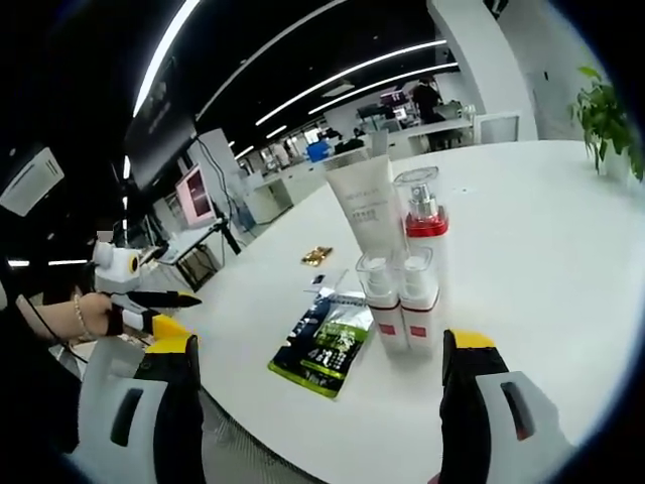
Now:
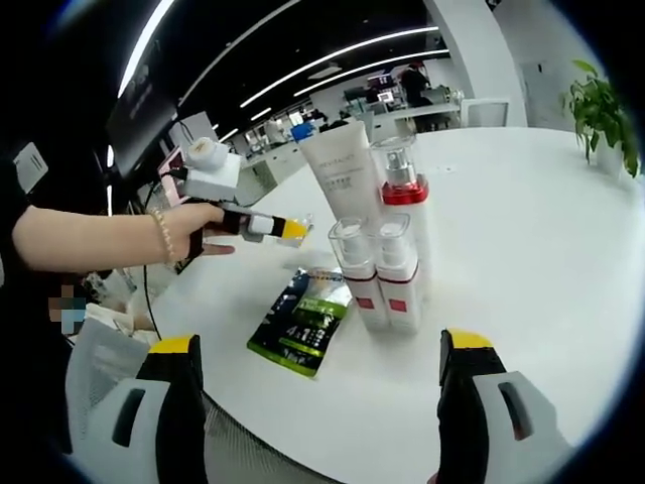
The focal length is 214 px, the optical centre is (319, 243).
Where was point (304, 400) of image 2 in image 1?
[325, 420]
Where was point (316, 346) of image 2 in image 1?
[338, 369]
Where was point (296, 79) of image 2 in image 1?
[310, 97]
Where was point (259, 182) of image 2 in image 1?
[275, 200]
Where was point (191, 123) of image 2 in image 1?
[209, 141]
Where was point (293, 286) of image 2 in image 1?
[315, 310]
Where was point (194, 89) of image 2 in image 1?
[210, 105]
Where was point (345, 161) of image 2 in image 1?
[370, 195]
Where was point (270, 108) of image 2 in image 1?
[285, 126]
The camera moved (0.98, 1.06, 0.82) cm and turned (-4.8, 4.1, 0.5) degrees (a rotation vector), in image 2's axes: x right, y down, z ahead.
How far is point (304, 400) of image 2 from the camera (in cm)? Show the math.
Match in image 1: (325, 420)
Lens distortion: too large to triangulate
Depth ≈ 16.7 cm
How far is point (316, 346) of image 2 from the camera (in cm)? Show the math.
Match in image 1: (338, 369)
Lens distortion: too large to triangulate
Depth ≈ 21.6 cm
